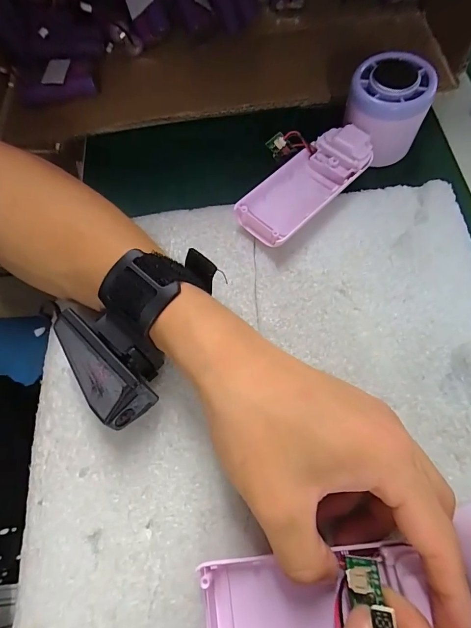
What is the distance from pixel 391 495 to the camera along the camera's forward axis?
0.136m

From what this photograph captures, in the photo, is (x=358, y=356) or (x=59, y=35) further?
(x=59, y=35)

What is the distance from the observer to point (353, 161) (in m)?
0.256

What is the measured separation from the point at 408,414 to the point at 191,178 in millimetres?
311

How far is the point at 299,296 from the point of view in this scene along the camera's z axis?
23.5 cm

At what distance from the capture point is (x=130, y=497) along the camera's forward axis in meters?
0.194

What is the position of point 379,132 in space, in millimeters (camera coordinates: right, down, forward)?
(102, -128, 255)

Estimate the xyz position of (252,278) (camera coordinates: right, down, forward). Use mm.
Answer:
(11, -24, 242)

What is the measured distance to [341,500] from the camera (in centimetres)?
18.2

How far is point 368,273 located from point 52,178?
211 millimetres

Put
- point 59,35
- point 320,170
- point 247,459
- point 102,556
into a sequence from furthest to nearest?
point 59,35, point 320,170, point 102,556, point 247,459

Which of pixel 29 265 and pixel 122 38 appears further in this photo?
pixel 122 38

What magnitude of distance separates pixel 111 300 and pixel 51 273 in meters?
0.056

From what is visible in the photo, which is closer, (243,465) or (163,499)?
(243,465)

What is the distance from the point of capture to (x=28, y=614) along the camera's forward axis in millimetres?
174

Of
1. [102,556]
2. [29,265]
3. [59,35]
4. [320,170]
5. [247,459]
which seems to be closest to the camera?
[247,459]

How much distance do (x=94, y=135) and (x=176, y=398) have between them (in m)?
0.249

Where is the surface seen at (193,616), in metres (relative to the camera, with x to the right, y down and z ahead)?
(-0.020, 0.145, 0.174)

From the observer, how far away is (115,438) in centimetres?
20.6

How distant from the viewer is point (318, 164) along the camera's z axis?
0.265 meters

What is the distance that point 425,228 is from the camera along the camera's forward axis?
0.249 metres

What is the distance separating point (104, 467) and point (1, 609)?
5.09 inches

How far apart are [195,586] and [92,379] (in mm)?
114
